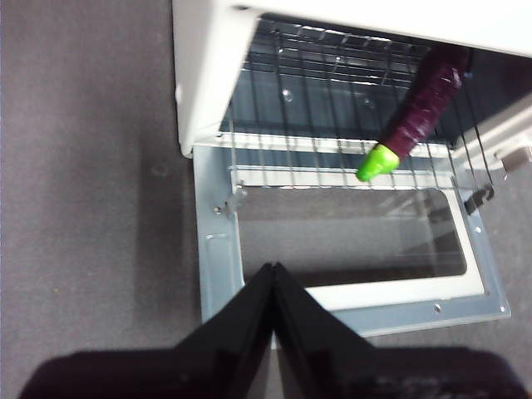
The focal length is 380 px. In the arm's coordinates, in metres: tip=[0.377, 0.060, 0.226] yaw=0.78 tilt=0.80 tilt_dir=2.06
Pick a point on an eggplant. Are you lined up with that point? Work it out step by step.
Eggplant: at (442, 68)
Spot straight below the gripper: (201, 334)
Offset right in the picture ≈ 0.174 m
Offset up in the picture ≈ 0.209 m
Picture right, in the arm's axes = (cos(yaw), sin(yaw)) = (cos(0.78), sin(0.78)) = (0.711, 0.703)
Picture up, in the arm's axes = (-sin(yaw), cos(yaw)) = (-0.703, 0.711)
Move = offset right * picture right + offset up * picture up = 0.174 * (0.711, 0.703) + 0.209 * (-0.703, 0.711) = (-0.023, 0.271) m
New position = tip + move = (0.377, 0.060) + (-0.023, 0.271) = (0.354, 0.331) m
Distance to move = sqrt((-0.023)^2 + 0.271^2) = 0.272 m
Lined up (within 0.02 m)? 0.272 >= 0.02, so no
